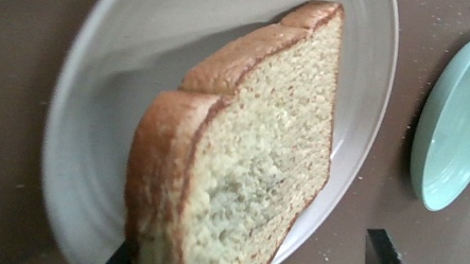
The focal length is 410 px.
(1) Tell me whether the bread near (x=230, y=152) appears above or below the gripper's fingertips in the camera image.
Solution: above
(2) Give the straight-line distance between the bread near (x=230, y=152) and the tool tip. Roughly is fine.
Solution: ~0.05 meters
